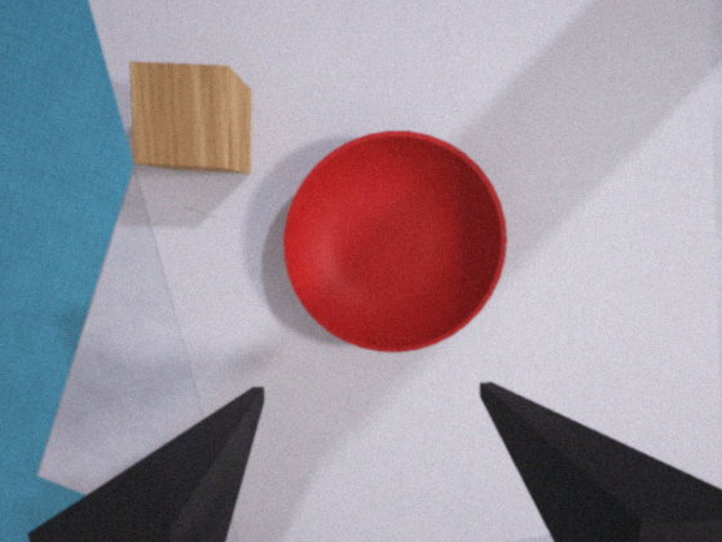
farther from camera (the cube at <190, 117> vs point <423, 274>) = point <423, 274>
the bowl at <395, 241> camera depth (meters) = 0.262
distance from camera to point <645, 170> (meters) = 0.261
